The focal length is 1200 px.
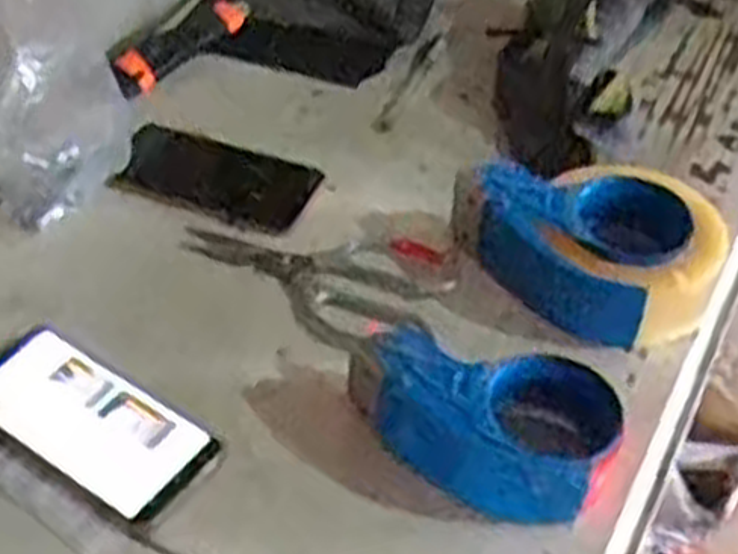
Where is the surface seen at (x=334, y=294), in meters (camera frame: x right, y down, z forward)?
(-0.023, 0.012, 0.816)

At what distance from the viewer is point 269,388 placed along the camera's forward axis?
0.766 metres

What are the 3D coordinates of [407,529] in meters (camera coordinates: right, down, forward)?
(0.022, 0.146, 0.694)

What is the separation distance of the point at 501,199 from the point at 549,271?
0.059m

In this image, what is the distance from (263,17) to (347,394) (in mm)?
449

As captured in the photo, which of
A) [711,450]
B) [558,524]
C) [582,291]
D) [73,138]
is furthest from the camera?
[711,450]

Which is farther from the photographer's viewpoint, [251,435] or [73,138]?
[73,138]

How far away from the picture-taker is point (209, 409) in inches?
29.74

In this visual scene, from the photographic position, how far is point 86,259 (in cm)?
84.7

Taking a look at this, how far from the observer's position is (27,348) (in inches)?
29.99

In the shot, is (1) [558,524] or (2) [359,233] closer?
(1) [558,524]

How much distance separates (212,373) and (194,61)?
1.127 ft

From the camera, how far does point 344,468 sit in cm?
72.0

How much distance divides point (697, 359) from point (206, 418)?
326 millimetres

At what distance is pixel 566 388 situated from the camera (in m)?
0.696

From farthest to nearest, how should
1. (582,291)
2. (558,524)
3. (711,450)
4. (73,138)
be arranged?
1. (711,450)
2. (73,138)
3. (582,291)
4. (558,524)

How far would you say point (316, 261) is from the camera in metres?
0.840

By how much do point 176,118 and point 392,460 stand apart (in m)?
0.376

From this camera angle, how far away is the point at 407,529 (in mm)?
694

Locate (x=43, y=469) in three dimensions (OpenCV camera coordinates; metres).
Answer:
(-0.194, 0.115, 0.709)

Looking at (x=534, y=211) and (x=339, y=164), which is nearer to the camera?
(x=534, y=211)

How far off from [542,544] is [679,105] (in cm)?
46.6

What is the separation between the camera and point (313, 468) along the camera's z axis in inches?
28.34
